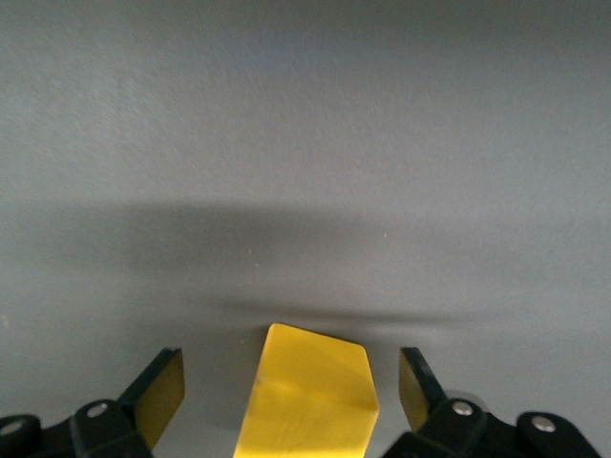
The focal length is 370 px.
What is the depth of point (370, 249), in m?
0.176
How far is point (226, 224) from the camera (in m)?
0.174
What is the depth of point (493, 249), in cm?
17.6
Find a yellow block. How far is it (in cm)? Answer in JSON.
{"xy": [312, 405], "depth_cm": 13.6}
